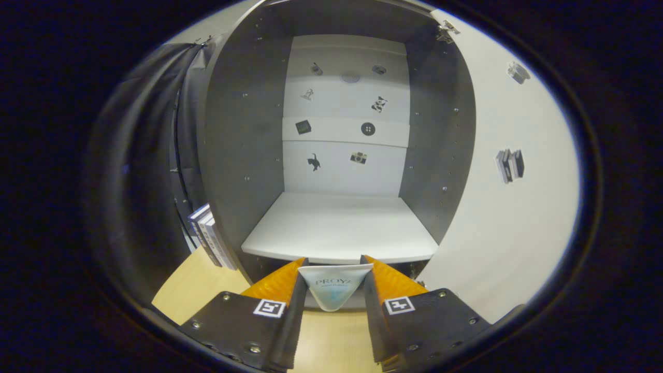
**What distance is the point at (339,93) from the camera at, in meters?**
0.383 m

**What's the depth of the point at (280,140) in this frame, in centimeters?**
42.1 cm

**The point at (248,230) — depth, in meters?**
0.274 m

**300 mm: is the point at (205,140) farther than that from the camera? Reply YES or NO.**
NO

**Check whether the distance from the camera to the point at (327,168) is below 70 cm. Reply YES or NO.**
YES

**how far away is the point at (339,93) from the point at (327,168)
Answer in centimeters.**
24.5 cm

